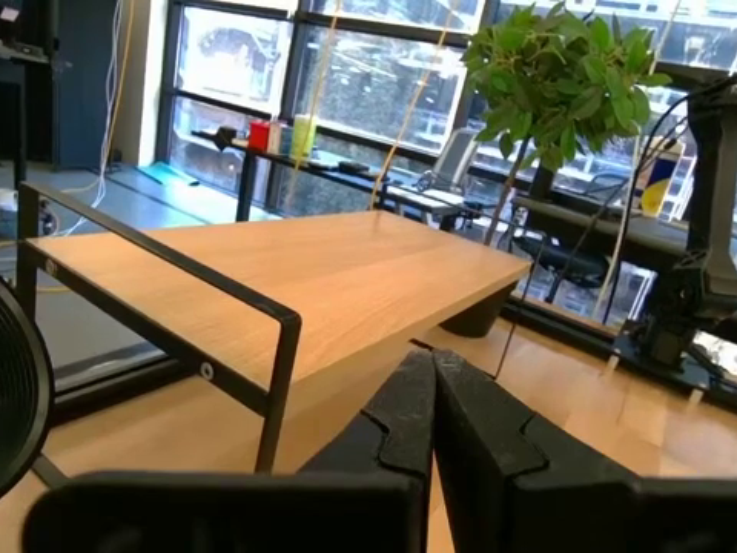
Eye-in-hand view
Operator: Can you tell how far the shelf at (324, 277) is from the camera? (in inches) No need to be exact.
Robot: Maybe 14 inches.
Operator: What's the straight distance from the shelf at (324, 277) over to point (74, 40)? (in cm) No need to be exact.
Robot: It's about 419 centimetres.
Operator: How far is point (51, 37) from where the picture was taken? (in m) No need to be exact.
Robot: The camera is 2.73 metres from point (51, 37).
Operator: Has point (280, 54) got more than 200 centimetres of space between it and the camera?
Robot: Yep.
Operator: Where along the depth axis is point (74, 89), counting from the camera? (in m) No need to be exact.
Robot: Roughly 3.71 metres from the viewpoint.
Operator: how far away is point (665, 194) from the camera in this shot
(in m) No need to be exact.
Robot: 1.41 metres or so.
